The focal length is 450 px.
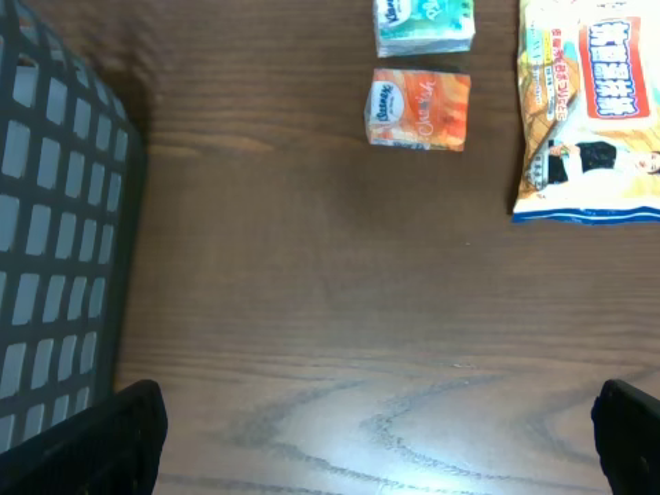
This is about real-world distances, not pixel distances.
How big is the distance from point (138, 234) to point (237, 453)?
185 millimetres

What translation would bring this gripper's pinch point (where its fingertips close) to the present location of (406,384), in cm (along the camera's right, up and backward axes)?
(4.8, -6.7, -23.0)

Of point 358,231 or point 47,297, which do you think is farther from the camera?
point 358,231

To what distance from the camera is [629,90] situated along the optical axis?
0.29m

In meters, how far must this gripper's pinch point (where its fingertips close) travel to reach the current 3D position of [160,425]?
0.05

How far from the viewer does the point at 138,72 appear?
0.39 m

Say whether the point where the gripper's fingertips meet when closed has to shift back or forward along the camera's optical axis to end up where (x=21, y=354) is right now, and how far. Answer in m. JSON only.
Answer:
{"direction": "forward", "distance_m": 0.147}

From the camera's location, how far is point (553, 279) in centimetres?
31.7

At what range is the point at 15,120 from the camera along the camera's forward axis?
224 mm

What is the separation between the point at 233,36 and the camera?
37.7 cm

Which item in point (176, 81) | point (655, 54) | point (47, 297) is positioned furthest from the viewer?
point (176, 81)

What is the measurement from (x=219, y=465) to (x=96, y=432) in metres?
0.29

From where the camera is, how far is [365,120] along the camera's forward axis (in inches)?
13.86

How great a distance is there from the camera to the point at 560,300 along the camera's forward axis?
0.32 metres

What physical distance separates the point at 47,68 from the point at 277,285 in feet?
0.63

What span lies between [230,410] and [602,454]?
29.9cm

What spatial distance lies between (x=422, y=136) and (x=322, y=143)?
0.08 metres

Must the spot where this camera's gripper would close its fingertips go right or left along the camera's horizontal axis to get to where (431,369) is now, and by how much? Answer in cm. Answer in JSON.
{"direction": "right", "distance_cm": 6.6}

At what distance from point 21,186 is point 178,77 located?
187 mm

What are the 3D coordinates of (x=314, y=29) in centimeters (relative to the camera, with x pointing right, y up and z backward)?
(-1.2, 17.8, -36.7)

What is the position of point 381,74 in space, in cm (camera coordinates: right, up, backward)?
(3.8, 12.7, -32.6)

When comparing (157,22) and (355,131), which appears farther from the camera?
(157,22)

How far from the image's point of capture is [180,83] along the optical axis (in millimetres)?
379

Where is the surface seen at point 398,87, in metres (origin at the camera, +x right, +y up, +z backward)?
(0.050, 0.117, -0.323)

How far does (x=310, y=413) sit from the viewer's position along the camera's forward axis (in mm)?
333

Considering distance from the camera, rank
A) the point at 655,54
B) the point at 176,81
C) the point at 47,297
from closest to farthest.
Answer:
the point at 47,297
the point at 655,54
the point at 176,81

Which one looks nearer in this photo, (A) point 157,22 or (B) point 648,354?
(B) point 648,354
